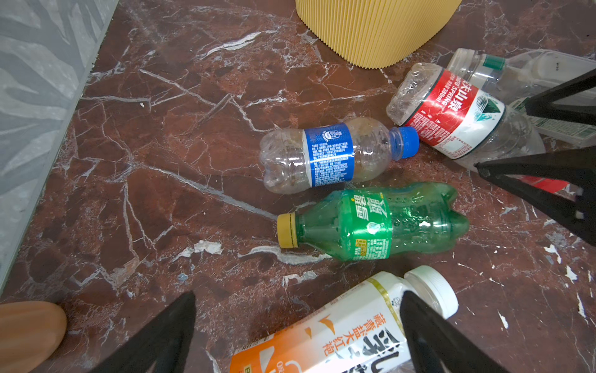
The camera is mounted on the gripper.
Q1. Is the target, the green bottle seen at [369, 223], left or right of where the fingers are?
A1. right

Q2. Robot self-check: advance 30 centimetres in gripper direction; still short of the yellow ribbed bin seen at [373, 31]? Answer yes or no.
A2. no

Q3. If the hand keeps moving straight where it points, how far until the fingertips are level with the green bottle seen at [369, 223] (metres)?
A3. 0.076 metres

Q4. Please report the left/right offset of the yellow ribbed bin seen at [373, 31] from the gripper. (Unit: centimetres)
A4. 9.1 centimetres to the right

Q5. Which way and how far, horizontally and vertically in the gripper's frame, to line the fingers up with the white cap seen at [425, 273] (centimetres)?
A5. 11.2 centimetres to the right, 5.7 centimetres down

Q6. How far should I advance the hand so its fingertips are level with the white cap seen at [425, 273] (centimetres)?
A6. 6.6 centimetres

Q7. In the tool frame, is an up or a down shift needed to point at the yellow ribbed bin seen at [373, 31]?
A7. up

